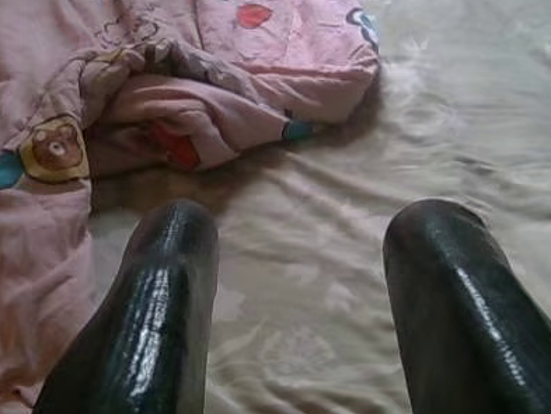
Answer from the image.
Prompt: How far back from the lens is point <511, 152>, in inches? Tell me briefly.
Response: Roughly 23.3 inches.

Prompt: How far back from the lens is point <104, 62>, in inches? Tell me briefly.
Response: Roughly 19.9 inches.

Prompt: How far back from the lens is point <446, 209>, in inches? Tell me briefly.
Response: Roughly 3.7 inches.

Prompt: How far back from the lens is point <320, 216>, in inches? Tell me briefly.
Response: Roughly 20.4 inches.

Prompt: How far back from the lens is point <14, 320>, in inches? Tell me briefly.
Response: Roughly 15.1 inches.

Prompt: How far back from the lens is point <408, 169>, in inches? Tell me briefly.
Response: Roughly 22.3 inches.

Prompt: Tell me how far it is between point <320, 216> and point <456, 334>. I need it in inches. Tell me briefly.
Response: 17.6 inches

Prompt: distance from camera to point <456, 334>, in inches? Tell me briefly.
Response: Looks like 2.8 inches.

